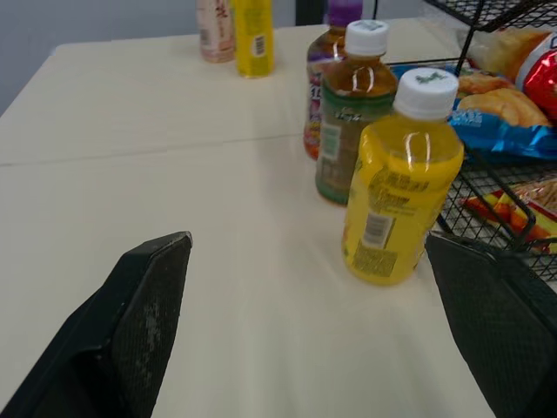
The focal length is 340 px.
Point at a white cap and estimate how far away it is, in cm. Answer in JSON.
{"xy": [426, 95], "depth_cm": 17.7}
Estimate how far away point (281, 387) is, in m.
0.220
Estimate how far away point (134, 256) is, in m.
0.077
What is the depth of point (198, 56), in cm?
59.7
